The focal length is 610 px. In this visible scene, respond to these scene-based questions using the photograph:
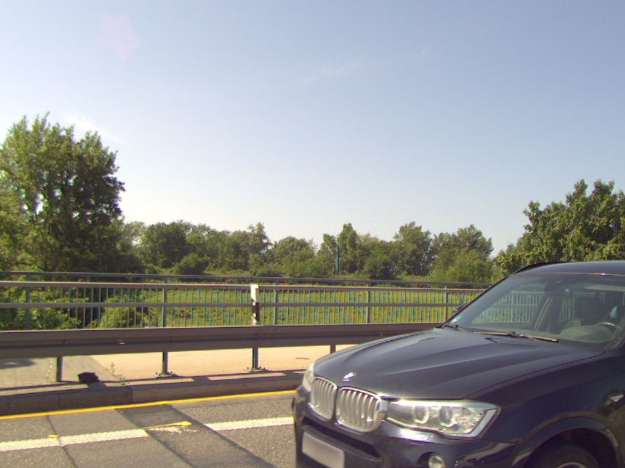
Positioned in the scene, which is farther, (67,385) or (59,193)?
(59,193)

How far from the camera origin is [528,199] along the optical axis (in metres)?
30.8

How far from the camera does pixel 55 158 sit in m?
49.3

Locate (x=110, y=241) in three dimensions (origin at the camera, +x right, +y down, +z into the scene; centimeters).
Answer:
(-1807, 75, 5443)

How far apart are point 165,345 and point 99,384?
3.07ft

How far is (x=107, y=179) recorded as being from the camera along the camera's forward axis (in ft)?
176

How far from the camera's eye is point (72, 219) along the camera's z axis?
54299 millimetres

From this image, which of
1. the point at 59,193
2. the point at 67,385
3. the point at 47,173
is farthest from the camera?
the point at 59,193

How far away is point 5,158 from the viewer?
1964 inches

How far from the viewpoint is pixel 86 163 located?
51712mm

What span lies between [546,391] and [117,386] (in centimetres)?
526

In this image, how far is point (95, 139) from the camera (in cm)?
5171

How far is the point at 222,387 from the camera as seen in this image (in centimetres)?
766

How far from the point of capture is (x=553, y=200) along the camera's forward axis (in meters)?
30.2

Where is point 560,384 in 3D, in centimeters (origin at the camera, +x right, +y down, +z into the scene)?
(135, 79, 324)

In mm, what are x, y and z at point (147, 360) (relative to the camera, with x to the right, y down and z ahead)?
(-2491, 1840, 9063)

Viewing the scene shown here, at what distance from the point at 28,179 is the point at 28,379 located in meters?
47.3

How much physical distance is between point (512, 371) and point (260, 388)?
4.82 metres

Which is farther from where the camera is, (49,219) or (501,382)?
(49,219)

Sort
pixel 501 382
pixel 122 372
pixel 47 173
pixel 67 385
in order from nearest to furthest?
pixel 501 382 → pixel 67 385 → pixel 122 372 → pixel 47 173

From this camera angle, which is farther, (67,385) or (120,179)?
(120,179)

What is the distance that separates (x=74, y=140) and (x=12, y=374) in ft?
165

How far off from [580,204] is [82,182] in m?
39.8
